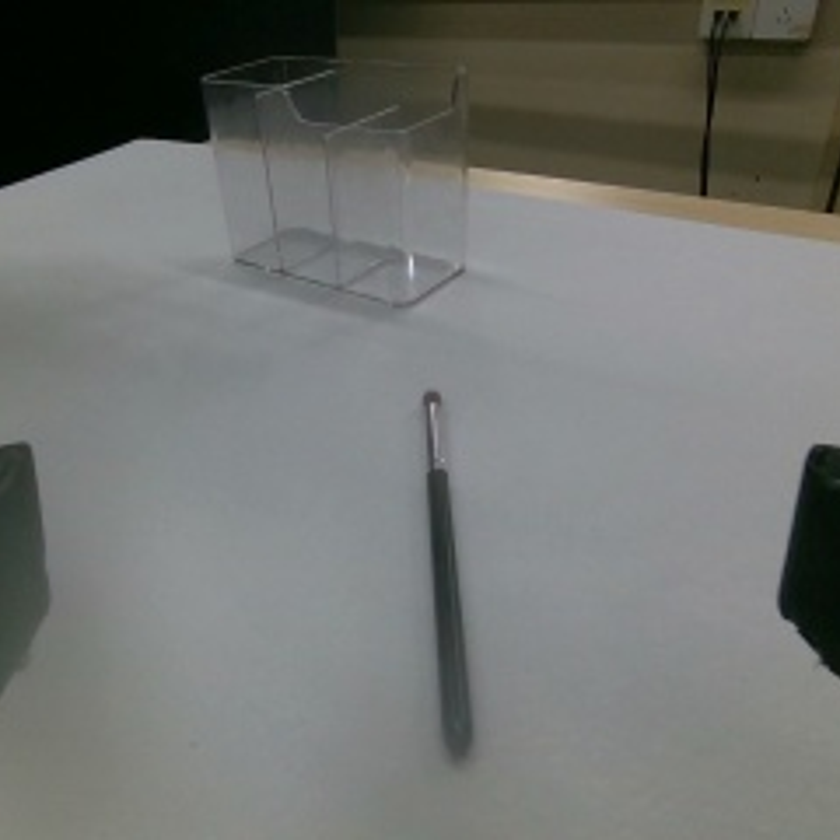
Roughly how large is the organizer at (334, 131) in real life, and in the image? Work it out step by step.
Real size ≈ 13.0 cm
Edge pixels: (219, 177), (464, 183)
Size in the image = sqrt((464 - 219)^2 + (183 - 177)^2) = 245 px
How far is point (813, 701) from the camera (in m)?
0.182
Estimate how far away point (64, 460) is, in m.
0.293
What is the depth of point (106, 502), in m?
0.270
